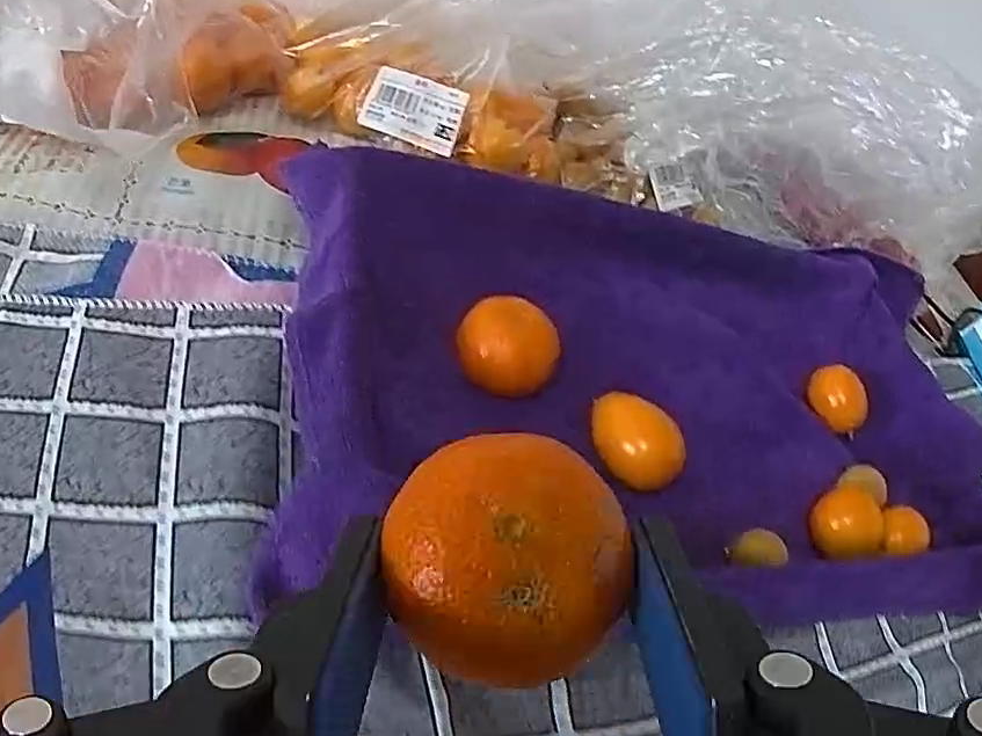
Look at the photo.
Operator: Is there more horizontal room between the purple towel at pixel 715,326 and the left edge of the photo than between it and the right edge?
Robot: yes
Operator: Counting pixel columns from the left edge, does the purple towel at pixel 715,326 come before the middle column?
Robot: no
